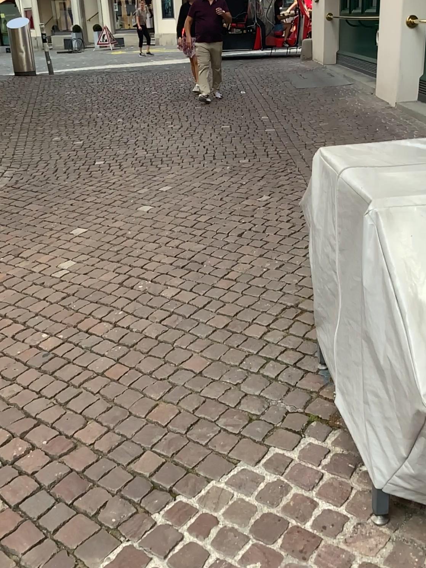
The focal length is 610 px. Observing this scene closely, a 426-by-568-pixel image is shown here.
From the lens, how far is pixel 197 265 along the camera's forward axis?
3501 mm

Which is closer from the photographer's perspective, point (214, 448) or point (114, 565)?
point (114, 565)

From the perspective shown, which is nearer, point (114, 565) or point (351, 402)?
point (114, 565)

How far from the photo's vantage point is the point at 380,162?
5.48ft

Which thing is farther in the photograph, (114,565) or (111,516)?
(111,516)

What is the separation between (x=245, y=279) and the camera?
3.28 metres

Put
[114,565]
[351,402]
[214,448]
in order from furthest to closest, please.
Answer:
[214,448]
[351,402]
[114,565]

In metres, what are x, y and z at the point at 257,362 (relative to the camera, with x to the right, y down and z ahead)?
(0.18, 0.33, 2.55)

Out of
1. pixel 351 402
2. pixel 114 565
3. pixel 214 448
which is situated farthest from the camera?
pixel 214 448

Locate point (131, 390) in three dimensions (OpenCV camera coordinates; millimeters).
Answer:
(-330, 433, 2493)

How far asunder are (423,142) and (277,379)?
112 cm

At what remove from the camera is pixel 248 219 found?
13.4ft

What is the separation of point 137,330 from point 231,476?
3.62 feet

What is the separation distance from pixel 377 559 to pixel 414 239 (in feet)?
2.80

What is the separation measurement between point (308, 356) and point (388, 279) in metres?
1.19

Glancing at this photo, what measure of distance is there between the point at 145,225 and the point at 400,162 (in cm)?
271

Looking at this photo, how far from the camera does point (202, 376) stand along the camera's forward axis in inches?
99.2

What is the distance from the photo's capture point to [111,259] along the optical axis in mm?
3728

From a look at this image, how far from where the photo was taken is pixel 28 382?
264 centimetres

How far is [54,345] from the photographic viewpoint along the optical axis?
2901mm

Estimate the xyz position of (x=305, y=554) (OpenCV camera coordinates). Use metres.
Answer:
(0.25, 0.73, 1.68)

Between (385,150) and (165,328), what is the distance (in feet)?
4.96

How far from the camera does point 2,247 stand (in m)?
4.19
